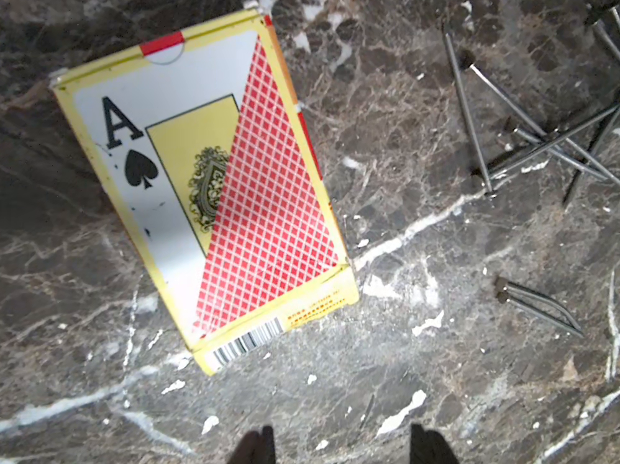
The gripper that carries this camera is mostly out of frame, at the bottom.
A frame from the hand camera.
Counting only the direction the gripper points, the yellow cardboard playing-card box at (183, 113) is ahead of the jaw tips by 2.7 inches.
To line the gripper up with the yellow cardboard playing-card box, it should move 2.0 inches left and 2.2 inches up.
